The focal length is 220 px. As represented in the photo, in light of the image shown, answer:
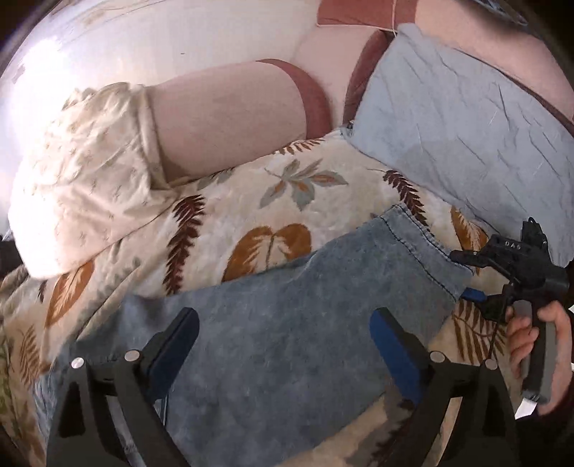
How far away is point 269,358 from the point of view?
19.0 centimetres

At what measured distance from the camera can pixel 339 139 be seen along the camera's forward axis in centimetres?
49.5

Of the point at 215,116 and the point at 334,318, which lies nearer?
the point at 334,318

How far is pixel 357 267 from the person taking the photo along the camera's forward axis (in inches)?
10.10

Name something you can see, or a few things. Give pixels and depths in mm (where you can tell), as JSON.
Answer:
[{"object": "pink bolster", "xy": [230, 115], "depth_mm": 386}, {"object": "cream printed cloth", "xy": [79, 179]}, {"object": "blue pillow", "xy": [466, 118]}, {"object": "leaf-print blanket", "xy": [251, 201], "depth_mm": 354}]

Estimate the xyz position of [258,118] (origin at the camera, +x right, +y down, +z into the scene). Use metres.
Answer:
(-0.053, -0.276, 0.414)

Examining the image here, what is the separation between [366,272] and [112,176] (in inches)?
15.81

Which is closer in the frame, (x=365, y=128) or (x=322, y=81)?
(x=365, y=128)

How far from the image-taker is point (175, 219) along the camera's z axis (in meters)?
0.330

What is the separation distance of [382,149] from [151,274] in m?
0.493

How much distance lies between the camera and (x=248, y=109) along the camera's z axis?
1.303 ft

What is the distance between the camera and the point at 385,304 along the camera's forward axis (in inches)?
8.57

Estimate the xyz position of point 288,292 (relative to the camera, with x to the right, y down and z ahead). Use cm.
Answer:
(0.5, 4.9, 23.1)

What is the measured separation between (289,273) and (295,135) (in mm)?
368

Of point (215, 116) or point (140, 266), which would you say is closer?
point (140, 266)

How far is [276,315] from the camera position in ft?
0.701

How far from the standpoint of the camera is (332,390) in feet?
0.532

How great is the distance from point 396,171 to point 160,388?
0.500m
